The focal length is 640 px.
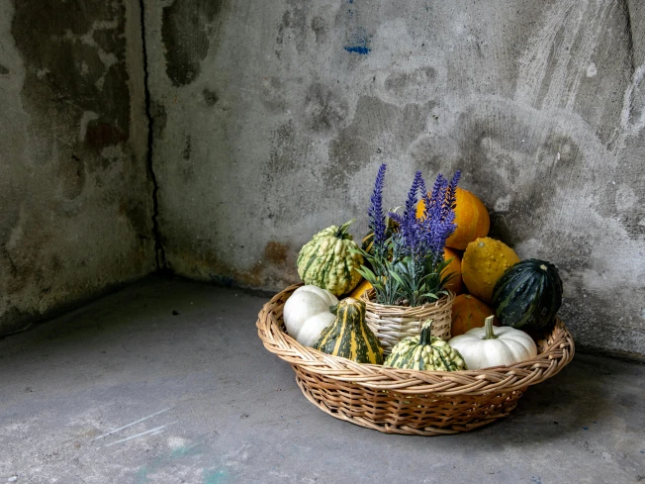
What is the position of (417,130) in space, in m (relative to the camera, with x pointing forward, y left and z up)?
(2.98, -0.44, 0.52)

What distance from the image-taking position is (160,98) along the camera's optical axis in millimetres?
3566

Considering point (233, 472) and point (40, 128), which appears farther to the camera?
point (40, 128)

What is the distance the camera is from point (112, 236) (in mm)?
3495

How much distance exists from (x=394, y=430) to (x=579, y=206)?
1284 mm

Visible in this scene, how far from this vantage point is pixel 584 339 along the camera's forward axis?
9.32 feet

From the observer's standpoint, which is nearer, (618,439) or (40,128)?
(618,439)

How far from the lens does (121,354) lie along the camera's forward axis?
9.21 feet

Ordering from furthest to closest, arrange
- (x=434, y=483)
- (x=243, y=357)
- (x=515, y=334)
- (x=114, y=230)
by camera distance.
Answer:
(x=114, y=230)
(x=243, y=357)
(x=515, y=334)
(x=434, y=483)

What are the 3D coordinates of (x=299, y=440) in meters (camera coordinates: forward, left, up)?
(2.18, 0.08, -0.67)

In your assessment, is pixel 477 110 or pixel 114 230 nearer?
pixel 477 110

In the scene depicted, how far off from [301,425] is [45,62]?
2.08 meters

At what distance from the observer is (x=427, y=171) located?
302 centimetres

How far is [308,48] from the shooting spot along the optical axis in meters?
3.13

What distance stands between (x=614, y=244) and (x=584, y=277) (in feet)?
0.61

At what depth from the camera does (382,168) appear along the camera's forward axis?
8.11 feet

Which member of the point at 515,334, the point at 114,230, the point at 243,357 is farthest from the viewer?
the point at 114,230

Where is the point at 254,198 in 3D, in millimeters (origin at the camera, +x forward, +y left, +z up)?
(3437, 363, 233)

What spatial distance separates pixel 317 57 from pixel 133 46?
1093mm

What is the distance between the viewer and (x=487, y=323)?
2.30 meters

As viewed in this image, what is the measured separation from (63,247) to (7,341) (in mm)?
547

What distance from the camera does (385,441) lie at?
216 centimetres

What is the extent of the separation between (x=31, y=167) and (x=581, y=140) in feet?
8.11
